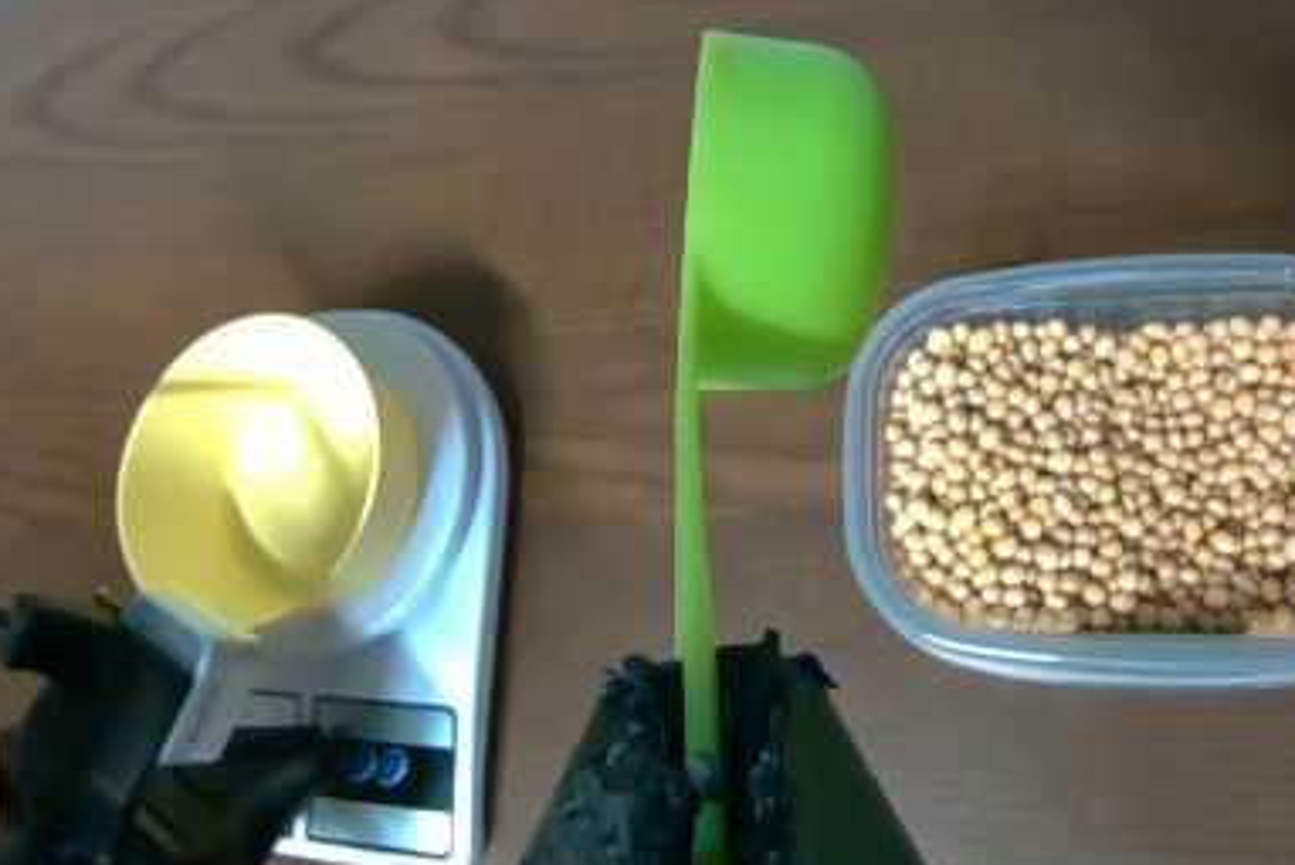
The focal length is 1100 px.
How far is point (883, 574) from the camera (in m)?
0.32
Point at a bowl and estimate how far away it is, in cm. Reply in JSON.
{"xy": [1120, 293], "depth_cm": 32.8}
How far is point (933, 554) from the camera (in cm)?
32.7
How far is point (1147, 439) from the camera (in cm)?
33.1
